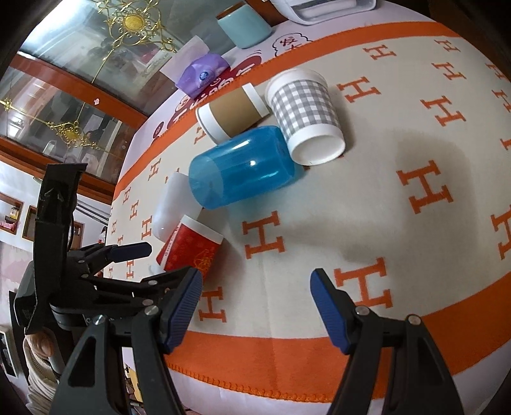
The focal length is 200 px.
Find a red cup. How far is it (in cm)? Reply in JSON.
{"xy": [188, 249], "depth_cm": 18.9}
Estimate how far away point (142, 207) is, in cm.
39.5
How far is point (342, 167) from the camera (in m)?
0.175
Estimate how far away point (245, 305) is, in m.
0.193
